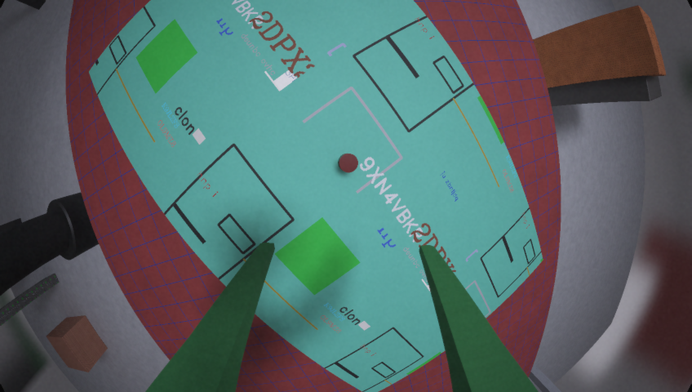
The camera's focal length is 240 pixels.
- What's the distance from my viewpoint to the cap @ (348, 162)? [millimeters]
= 219
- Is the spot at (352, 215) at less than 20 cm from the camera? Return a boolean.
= false
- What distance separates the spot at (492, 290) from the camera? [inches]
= 11.5
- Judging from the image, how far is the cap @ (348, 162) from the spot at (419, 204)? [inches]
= 3.5
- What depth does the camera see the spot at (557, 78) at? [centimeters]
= 77.7
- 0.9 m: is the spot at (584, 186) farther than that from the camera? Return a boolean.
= true
